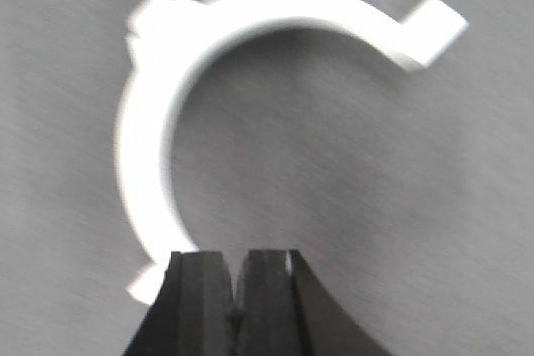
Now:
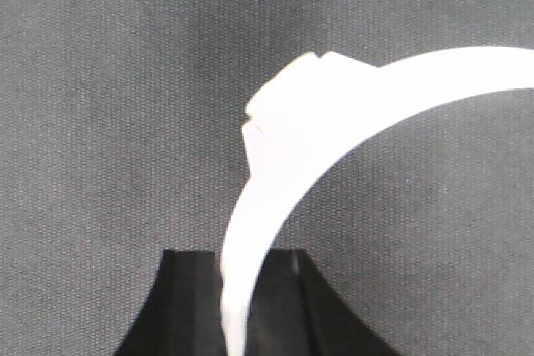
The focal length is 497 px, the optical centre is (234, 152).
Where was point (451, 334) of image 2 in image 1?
[426, 298]
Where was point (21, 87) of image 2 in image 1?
out of view
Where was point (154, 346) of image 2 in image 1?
on the gripper
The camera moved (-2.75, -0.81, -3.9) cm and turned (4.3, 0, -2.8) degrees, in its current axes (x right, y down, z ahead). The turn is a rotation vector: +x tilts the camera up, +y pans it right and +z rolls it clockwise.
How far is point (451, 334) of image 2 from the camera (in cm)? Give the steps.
Same point in image 1: (426, 298)
Lens distortion: small
Corrected for the turn = (426, 298) rotated by (-4.3, 0, 2.8) degrees = (423, 349)
Shift in x = 423 - 451 = -28 px
Pixels from centre = 423 - 234 = 189 px
Depth = (focal length * move right - pixels from centre * move ahead) / shift = (497 * (-2.75) - 189 * (-3.9)) / (-28) = (-1366.75 - (-737.1)) / (-28) = -629.65 / (-28) = 22.5 cm
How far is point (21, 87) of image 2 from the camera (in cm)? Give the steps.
Same point in image 1: out of view, so can't triangulate
Estimated depth ≈ 25.2 cm
